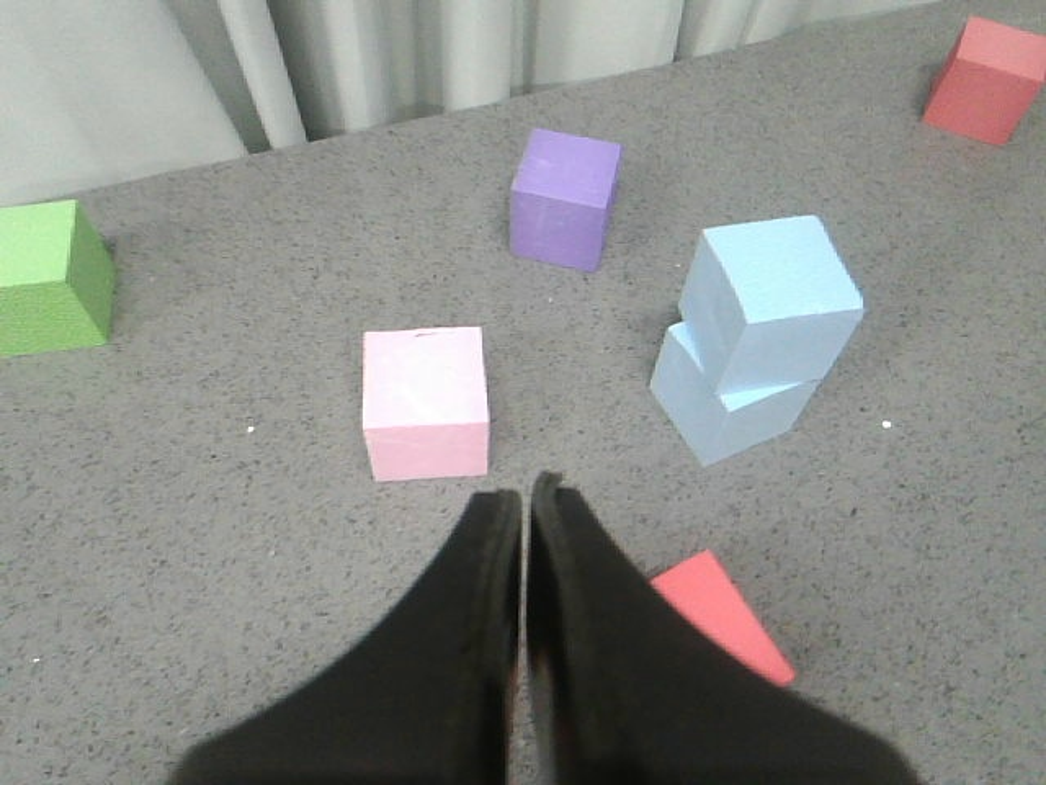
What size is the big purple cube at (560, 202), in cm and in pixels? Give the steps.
Actual size ≈ 8.2 cm
Edge pixels: (548, 262), (575, 136)
Size in pixels = √((575 - 548)² + (262 - 136)²) = 129 px
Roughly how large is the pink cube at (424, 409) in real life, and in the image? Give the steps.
Actual size ≈ 7.9 cm
Edge pixels: (420, 329), (428, 476)
Size in pixels = √((428 - 420)² + (476 - 329)²) = 147 px
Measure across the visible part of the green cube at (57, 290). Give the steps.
Actual size ≈ 8.5 cm
Edge pixels: (57, 201), (57, 349)
Size in pixels = 349 - 201 = 148 px
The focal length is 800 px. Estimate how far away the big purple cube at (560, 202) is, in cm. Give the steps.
Depth = focal length · actual size / size in pixels = 800 · 8.2 / 129 = 50.9 cm
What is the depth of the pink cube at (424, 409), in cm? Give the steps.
Depth = focal length · actual size / size in pixels = 800 · 7.9 / 147 = 43.0 cm
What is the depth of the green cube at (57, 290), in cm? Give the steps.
Depth = focal length · actual size / size in pixels = 800 · 8.5 / 148 = 45.9 cm
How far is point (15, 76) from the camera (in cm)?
48.5
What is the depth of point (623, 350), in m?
0.495
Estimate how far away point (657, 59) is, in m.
0.662
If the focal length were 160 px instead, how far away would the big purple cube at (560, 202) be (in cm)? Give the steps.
Depth = focal length · actual size / size in pixels = 160 · 8.2 / 129 = 10.2 cm
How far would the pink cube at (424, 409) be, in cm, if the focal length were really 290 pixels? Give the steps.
Depth = focal length · actual size / size in pixels = 290 · 7.9 / 147 = 15.6 cm
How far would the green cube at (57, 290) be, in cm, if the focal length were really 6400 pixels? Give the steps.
Depth = focal length · actual size / size in pixels = 6400 · 8.5 / 148 = 367.6 cm
